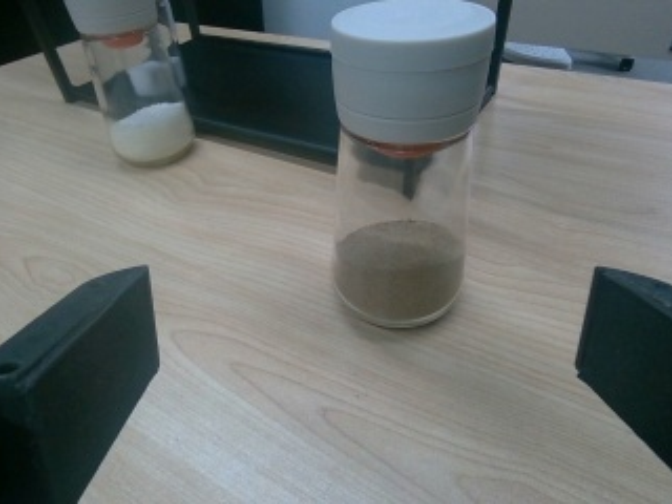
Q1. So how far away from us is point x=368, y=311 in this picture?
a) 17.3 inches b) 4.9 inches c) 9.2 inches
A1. c) 9.2 inches

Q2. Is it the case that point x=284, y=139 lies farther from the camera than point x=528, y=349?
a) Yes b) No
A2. a) Yes

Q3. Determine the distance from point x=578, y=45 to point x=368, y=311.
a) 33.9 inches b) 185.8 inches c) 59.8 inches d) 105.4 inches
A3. c) 59.8 inches

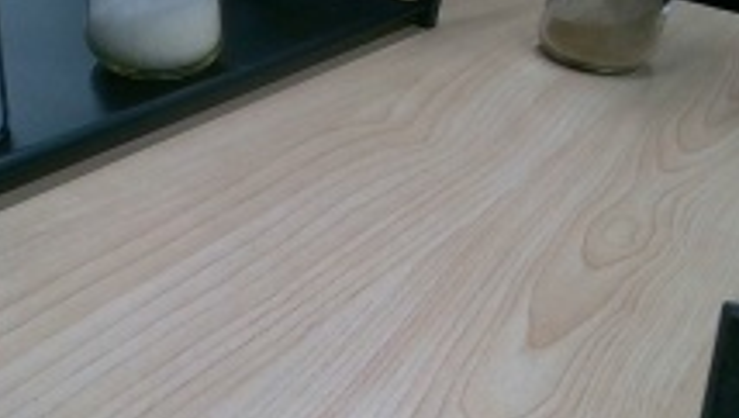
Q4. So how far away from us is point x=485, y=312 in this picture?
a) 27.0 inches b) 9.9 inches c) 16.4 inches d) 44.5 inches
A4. b) 9.9 inches

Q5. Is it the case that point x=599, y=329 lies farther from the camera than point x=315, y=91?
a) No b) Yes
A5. a) No

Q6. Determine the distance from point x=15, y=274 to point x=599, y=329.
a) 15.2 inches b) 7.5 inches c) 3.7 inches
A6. b) 7.5 inches

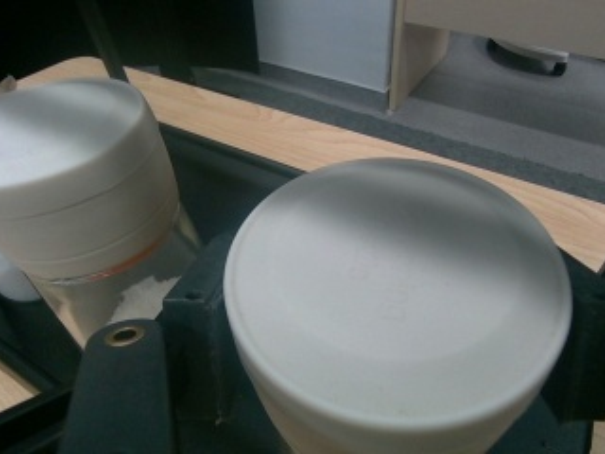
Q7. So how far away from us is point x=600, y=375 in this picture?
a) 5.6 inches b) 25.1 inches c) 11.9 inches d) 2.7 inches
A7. d) 2.7 inches

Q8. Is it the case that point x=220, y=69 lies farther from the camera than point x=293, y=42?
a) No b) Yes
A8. b) Yes

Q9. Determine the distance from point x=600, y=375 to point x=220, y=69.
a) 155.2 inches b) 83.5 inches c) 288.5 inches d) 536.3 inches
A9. b) 83.5 inches

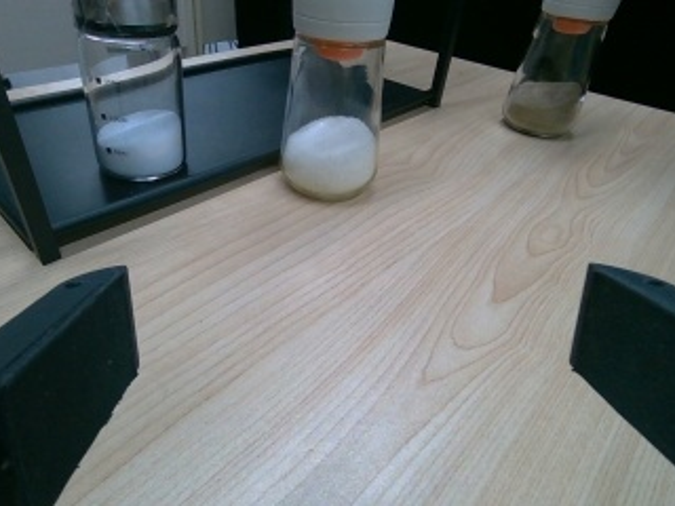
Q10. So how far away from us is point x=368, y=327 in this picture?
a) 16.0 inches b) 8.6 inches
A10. b) 8.6 inches

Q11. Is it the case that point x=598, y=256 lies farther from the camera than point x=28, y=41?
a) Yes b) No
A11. b) No

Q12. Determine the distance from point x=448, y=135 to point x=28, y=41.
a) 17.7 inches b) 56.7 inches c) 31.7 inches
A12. b) 56.7 inches

